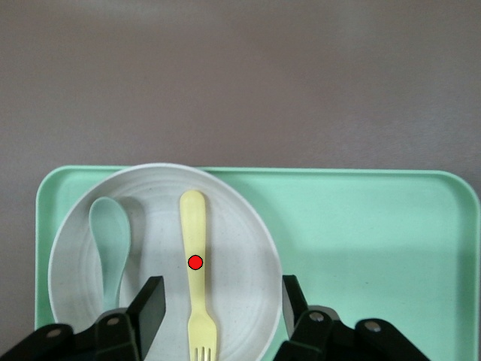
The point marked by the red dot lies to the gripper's left.
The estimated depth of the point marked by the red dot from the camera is 9.8 in.
